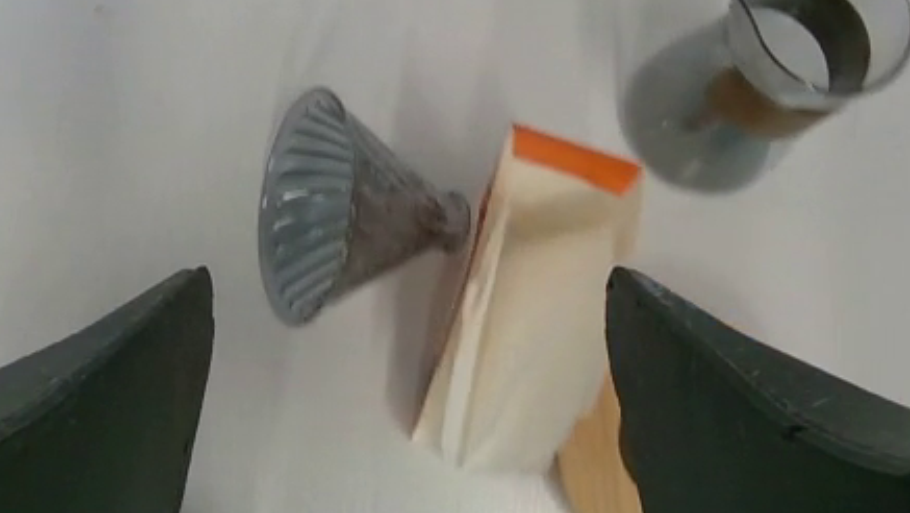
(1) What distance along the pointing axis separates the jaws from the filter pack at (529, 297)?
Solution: 8.5 cm
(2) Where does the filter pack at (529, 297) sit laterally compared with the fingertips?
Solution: 4.5 cm right
